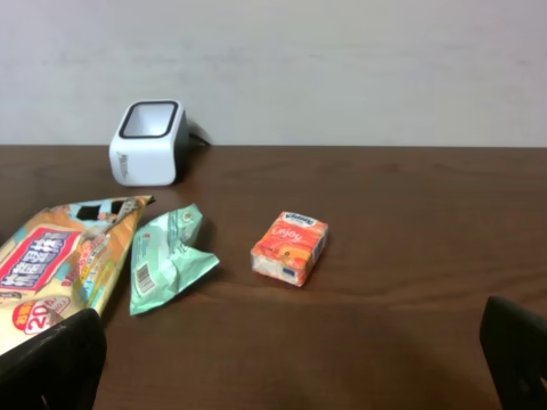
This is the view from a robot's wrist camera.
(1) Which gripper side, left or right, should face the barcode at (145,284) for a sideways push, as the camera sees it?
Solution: Left
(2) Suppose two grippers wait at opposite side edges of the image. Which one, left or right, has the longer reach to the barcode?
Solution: Right
